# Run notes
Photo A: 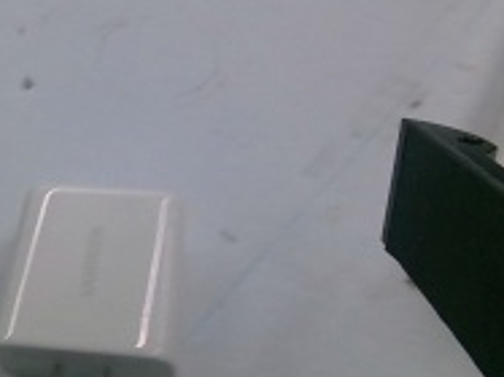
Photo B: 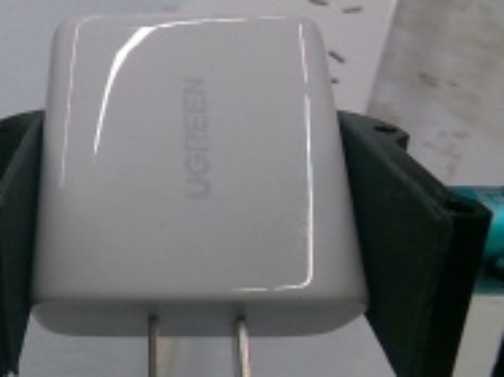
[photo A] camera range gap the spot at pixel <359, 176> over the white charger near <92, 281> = 66 mm
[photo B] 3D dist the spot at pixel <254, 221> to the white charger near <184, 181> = 12 mm
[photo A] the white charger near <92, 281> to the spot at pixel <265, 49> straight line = 135 mm
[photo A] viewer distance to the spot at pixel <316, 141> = 220 mm
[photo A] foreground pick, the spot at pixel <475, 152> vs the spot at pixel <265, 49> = The spot at pixel <475, 152>
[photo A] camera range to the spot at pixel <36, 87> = 219 mm
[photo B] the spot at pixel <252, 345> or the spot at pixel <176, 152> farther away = The spot at pixel <252, 345>
